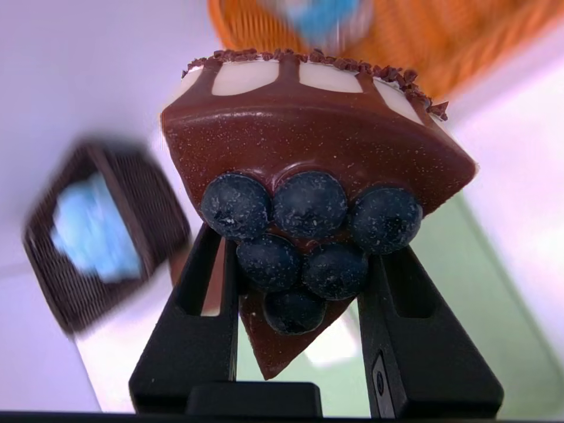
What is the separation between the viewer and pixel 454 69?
274 mm

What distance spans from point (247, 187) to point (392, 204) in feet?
0.10

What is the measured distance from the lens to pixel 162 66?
401 mm

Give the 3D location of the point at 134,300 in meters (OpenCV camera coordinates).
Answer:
(-0.244, 0.147, 0.615)

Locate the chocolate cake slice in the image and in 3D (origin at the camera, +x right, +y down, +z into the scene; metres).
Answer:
[312,146], at (0.006, -0.013, 0.076)

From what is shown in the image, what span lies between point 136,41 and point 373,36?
0.709ft

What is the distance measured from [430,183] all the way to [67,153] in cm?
49.1

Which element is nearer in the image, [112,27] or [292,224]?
[292,224]

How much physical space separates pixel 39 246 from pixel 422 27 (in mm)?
605

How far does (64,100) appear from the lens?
0.38m

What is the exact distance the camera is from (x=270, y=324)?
0.10m

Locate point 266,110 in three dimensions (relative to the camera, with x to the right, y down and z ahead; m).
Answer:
(-0.003, -0.019, 0.073)

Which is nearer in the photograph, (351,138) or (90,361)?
(351,138)

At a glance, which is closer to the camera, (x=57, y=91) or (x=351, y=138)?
(x=351, y=138)

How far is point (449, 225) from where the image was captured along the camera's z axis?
1.045 ft

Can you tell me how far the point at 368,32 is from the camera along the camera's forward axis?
0.32 metres

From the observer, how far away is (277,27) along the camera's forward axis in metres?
0.35

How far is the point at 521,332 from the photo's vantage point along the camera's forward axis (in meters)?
0.30
